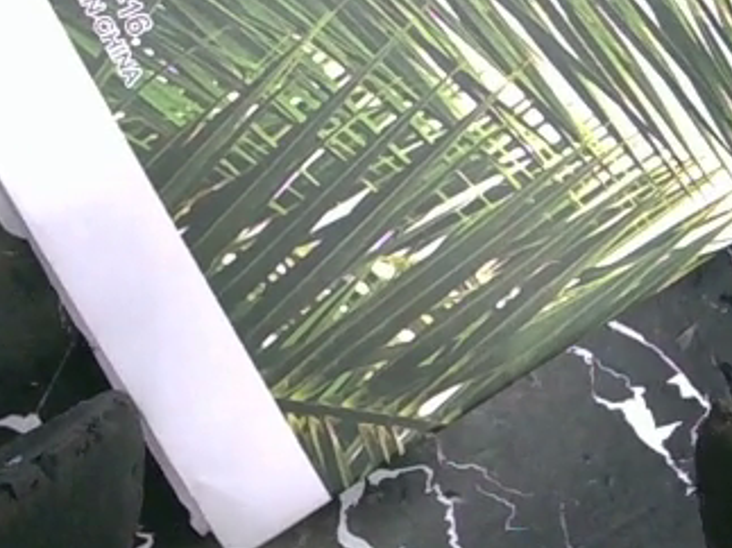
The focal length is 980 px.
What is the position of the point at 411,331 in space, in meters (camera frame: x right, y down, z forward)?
(0.008, 0.009, 0.160)

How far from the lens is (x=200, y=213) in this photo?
0.498ft

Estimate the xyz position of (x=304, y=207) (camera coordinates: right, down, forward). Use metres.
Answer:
(-0.009, -0.010, 0.156)

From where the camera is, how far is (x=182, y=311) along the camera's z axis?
14.6cm

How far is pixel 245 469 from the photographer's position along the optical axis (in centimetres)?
14.4

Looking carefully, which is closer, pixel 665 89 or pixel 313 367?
pixel 313 367

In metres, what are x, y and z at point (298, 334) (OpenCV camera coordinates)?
(-0.010, 0.009, 0.150)

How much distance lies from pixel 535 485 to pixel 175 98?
11.5 centimetres

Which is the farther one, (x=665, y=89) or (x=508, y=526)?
(x=508, y=526)

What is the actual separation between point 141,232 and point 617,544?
13.2cm

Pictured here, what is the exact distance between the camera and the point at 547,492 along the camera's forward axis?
0.212 meters

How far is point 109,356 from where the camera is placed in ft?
0.469

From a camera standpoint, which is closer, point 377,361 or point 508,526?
point 377,361

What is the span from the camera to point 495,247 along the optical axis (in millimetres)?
165

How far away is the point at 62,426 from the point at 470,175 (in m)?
0.075

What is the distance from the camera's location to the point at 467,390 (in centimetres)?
16.5

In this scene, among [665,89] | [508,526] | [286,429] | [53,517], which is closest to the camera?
[53,517]

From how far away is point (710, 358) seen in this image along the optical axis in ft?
0.727

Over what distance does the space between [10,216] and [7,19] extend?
4.6cm

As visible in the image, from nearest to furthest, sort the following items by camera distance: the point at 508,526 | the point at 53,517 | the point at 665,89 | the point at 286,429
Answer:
the point at 53,517, the point at 286,429, the point at 665,89, the point at 508,526

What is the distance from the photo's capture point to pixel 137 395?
141 millimetres

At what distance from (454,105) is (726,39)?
5.3 centimetres

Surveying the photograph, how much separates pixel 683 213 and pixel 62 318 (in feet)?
0.371
